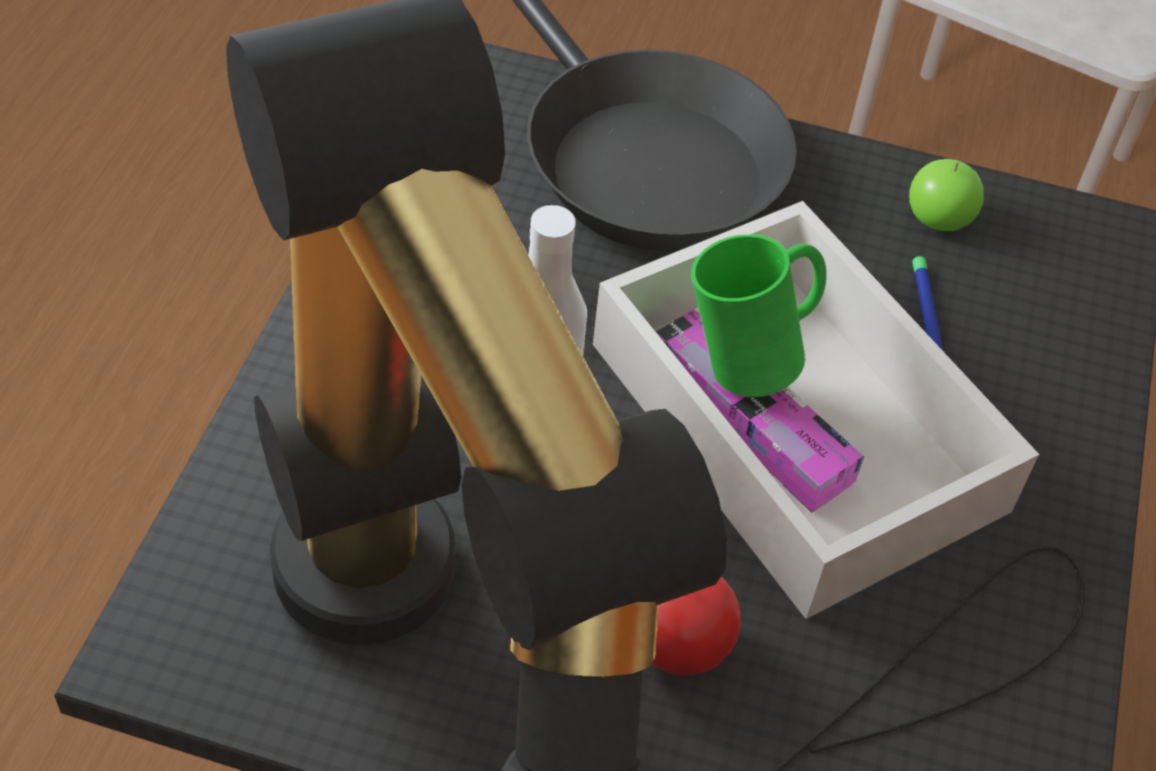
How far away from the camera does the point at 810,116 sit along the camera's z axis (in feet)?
9.81

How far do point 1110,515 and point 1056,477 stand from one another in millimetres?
51

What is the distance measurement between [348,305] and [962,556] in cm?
58.1

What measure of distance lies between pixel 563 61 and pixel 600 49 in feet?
5.14

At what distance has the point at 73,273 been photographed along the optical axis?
2.64m

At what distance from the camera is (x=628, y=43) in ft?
10.13

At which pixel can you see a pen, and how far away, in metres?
(927,301), 1.413 metres

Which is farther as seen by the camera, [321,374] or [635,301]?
[635,301]

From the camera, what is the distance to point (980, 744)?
1162 millimetres

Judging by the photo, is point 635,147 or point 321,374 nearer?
point 321,374

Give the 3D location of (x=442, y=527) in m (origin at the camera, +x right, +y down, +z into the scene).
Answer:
(-0.099, 0.103, 1.205)

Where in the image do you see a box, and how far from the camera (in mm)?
(771,424), 1281 mm

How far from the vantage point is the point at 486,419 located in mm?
829

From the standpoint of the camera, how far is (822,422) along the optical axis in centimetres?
128.6

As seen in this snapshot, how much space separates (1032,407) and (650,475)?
2.018ft

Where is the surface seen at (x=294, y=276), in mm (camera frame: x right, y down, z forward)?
(-156, -60, 914)

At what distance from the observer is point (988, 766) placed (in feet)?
3.78

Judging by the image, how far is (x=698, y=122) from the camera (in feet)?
5.08

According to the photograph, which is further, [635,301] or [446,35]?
[635,301]
